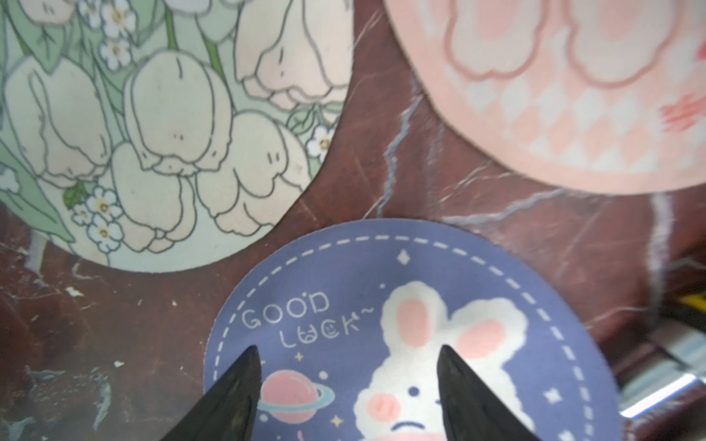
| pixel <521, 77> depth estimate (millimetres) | 88 |
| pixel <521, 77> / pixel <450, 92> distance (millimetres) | 24 |
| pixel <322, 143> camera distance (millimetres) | 97 |
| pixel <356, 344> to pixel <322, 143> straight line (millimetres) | 83 |
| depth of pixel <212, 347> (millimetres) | 119 |
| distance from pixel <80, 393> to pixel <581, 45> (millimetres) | 271 |
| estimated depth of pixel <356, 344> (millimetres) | 112 |
